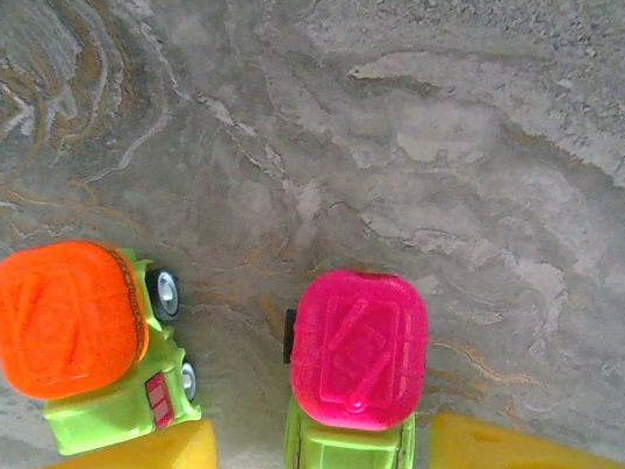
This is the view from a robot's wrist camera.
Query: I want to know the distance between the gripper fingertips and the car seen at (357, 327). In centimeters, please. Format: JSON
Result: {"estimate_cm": 2.8}
